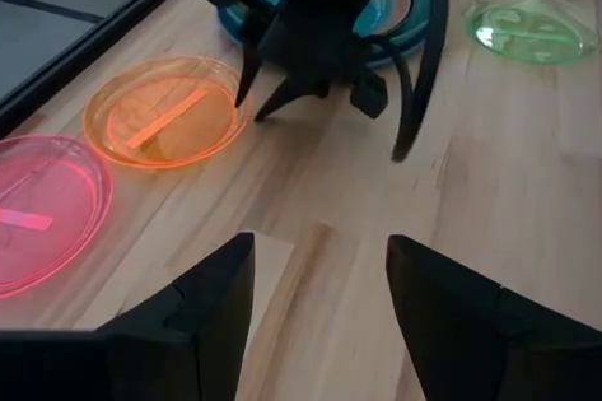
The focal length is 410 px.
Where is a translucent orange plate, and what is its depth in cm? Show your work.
Location: (164, 120)
Edge pixels: (84, 113), (247, 113)
Apparent span = 247 - 84 = 163 px
Actual span: about 16.0 cm
Depth = focal length * actual span / apparent span = 410 * 16.0 / 163 = 40.2 cm
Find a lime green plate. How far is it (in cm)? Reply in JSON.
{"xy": [526, 24], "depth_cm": 50.6}
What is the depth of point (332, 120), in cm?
39.6
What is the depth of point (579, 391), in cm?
4.6
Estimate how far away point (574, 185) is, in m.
0.347
